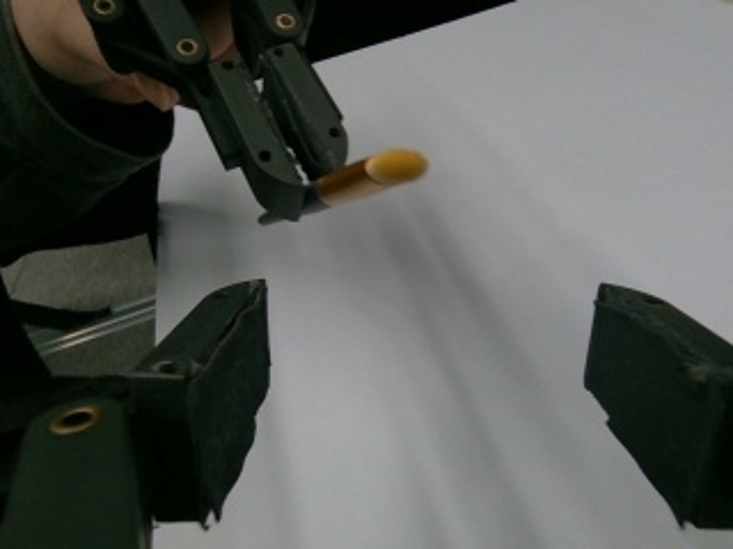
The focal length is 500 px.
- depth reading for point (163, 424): 6.8 cm
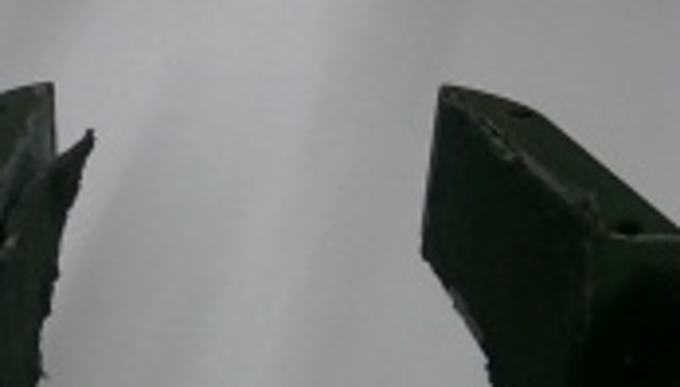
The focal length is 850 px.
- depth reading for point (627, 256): 7.6 cm
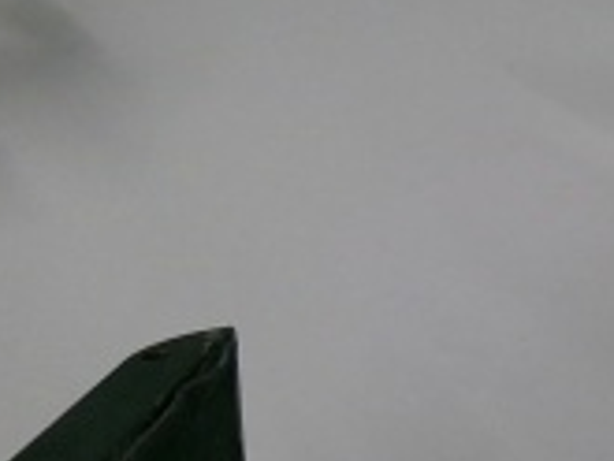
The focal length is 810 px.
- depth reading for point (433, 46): 32.0 cm
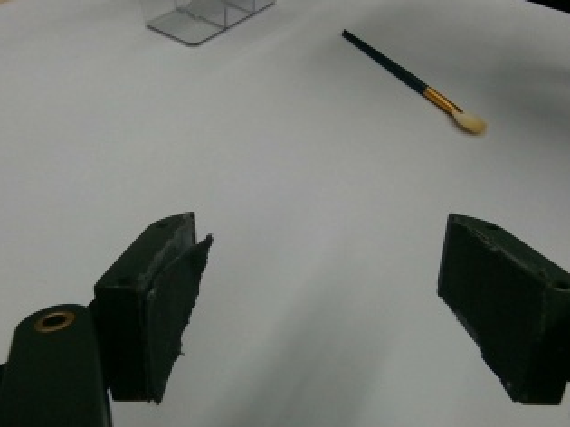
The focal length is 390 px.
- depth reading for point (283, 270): 20.3 cm
